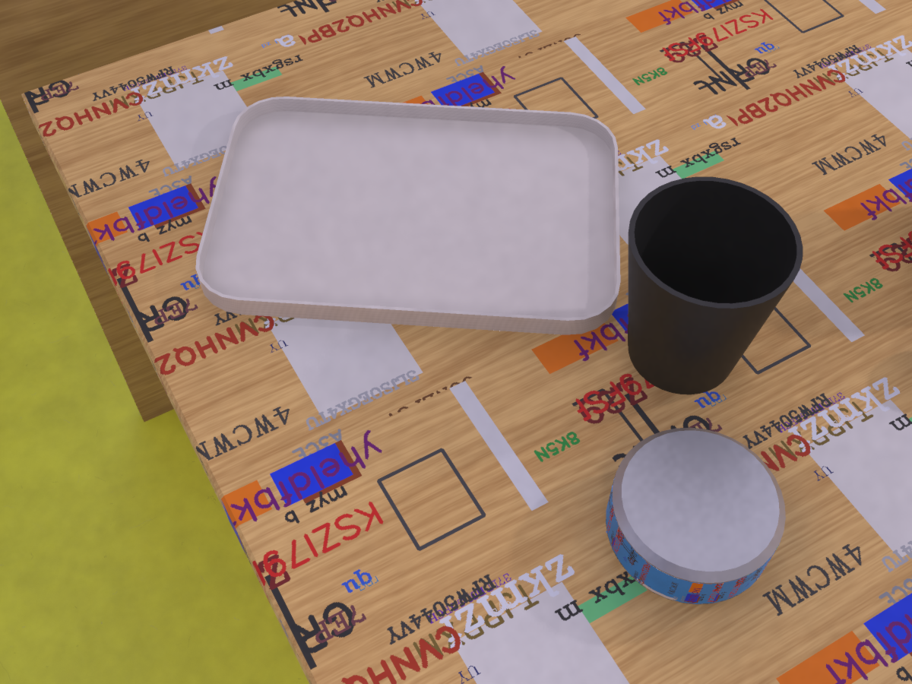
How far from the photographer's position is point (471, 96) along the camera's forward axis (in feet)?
2.443

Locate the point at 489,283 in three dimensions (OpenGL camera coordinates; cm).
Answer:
(2.0, 3.5, -64.6)

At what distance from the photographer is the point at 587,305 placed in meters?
0.636

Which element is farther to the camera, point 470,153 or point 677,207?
point 470,153

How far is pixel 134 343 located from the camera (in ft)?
4.420

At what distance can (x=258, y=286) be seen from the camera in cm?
64.3

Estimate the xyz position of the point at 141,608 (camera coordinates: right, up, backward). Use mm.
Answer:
(-386, -327, -1323)

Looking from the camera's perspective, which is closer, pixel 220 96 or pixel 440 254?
pixel 440 254

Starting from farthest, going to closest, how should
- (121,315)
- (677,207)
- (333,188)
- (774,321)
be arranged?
(121,315) → (333,188) → (774,321) → (677,207)

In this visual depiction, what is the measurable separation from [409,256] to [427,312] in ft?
0.174

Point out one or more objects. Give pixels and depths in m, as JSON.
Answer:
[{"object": "can", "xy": [695, 515], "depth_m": 0.523}, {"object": "cup", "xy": [707, 263], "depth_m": 0.606}]

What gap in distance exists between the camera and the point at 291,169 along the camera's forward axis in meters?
0.699

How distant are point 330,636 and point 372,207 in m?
0.277

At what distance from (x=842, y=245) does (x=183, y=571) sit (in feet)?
3.156

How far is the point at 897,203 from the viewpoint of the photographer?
0.690m

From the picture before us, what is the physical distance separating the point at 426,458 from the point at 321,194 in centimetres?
20.3

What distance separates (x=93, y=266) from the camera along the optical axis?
3.991 ft

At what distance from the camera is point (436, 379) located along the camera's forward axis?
23.99 inches
